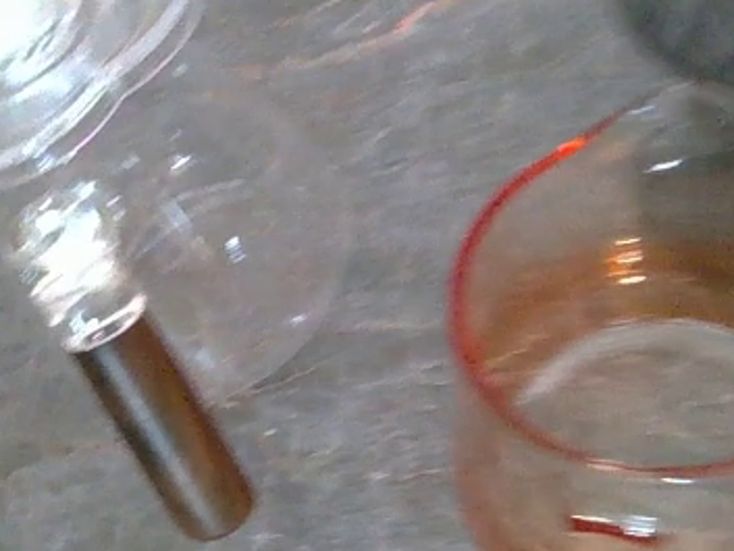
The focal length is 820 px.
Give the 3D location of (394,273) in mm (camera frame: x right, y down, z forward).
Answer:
(9, 0, 277)

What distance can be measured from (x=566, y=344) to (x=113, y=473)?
0.153 metres

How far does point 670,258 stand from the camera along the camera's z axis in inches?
8.01

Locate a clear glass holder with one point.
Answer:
(84,69)

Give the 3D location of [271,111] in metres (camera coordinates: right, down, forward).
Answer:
(-0.040, -0.068, 0.346)

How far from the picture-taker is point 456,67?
325 mm

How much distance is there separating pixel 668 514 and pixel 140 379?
0.379 ft

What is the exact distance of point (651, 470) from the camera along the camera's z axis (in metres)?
0.128

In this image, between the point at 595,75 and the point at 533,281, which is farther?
the point at 595,75

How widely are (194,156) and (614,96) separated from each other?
16.8 cm

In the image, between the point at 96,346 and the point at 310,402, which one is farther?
the point at 310,402

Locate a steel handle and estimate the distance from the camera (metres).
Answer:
(161, 425), 0.189 metres

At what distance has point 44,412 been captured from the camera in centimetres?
29.0

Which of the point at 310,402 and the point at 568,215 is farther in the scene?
the point at 310,402

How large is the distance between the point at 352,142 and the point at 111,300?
0.527 feet

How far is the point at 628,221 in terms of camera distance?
0.188m

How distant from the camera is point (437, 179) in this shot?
295 millimetres

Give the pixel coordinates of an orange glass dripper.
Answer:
(678, 394)

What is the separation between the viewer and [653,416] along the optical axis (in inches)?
8.71

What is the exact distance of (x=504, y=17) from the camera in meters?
0.332
